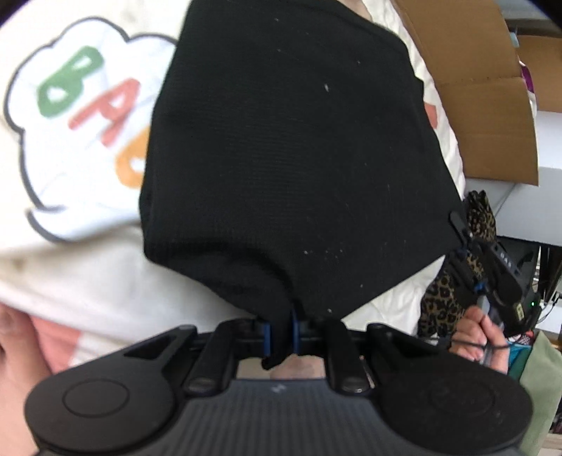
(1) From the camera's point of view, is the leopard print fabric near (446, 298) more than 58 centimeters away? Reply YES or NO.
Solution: NO
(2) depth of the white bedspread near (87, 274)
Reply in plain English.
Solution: The z-distance from the camera to the white bedspread near (87, 274) is 0.101 meters.
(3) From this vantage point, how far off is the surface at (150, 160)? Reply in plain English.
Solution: The camera is separated from the surface at (150, 160) by 0.116 meters.
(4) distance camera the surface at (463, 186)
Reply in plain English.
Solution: Relative to the camera, the surface at (463, 186) sits at a depth of 0.450 meters.
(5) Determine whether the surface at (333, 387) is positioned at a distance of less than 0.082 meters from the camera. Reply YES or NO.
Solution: YES
